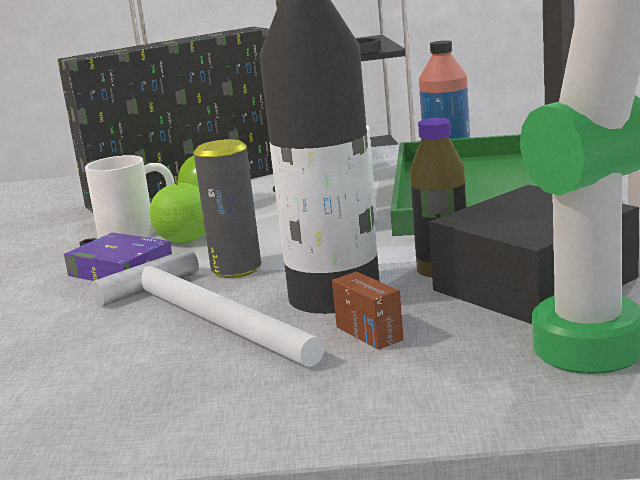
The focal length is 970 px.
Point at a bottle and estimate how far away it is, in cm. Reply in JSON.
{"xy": [445, 90], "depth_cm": 131.1}
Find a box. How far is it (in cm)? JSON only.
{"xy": [368, 310], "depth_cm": 79.7}
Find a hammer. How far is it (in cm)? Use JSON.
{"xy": [207, 305], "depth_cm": 87.5}
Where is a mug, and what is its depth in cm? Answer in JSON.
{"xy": [122, 194], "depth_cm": 111.4}
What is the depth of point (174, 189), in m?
1.09
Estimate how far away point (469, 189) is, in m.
1.19
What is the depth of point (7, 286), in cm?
103.4
